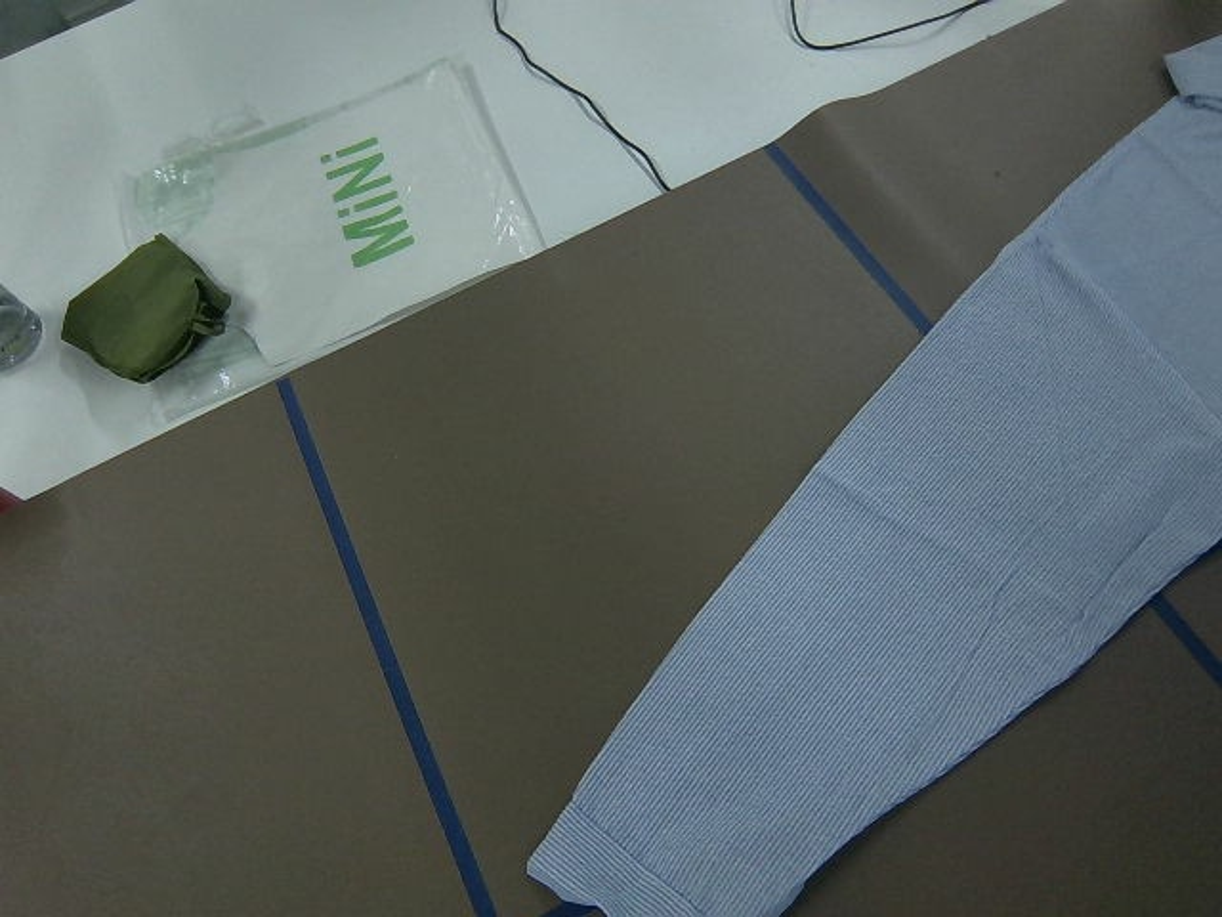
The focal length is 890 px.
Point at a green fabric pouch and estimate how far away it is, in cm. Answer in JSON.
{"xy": [146, 306], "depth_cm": 75.7}
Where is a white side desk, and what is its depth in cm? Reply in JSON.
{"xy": [667, 75], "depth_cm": 87.1}
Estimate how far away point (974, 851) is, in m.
0.448
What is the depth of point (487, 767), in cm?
49.6
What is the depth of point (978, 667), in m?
0.488
